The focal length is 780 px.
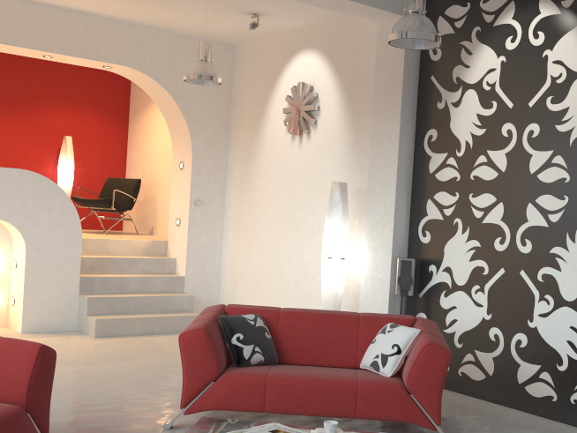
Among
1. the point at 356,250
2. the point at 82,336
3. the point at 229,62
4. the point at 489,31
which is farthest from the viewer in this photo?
the point at 229,62

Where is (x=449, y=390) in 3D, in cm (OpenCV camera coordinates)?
(140, 151, 671)

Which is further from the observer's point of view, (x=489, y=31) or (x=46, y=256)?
(x=46, y=256)

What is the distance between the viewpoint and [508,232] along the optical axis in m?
6.27

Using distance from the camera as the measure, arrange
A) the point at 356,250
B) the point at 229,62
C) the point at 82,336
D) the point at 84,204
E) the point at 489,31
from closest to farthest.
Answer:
1. the point at 489,31
2. the point at 356,250
3. the point at 82,336
4. the point at 229,62
5. the point at 84,204

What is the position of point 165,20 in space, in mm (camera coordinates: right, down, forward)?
(-1362, -2178, 8846)

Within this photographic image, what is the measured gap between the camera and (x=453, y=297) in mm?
6721

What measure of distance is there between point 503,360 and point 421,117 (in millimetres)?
2325

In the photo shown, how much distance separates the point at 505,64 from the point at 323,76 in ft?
8.06

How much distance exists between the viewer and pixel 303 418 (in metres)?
5.58

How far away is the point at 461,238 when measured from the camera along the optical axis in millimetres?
6679

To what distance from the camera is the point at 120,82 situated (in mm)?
12214

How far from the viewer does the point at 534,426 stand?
5.65 meters

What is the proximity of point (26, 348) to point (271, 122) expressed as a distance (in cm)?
533

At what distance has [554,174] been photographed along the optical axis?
19.5 ft

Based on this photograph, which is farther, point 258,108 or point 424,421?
point 258,108

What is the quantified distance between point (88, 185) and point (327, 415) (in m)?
7.86

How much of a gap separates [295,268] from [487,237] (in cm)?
271

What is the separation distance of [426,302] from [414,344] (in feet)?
5.60

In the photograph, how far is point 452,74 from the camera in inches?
270

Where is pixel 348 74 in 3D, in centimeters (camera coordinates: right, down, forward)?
(61, -146, 804)

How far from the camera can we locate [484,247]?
21.2 ft

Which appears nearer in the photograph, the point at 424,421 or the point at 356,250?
the point at 424,421
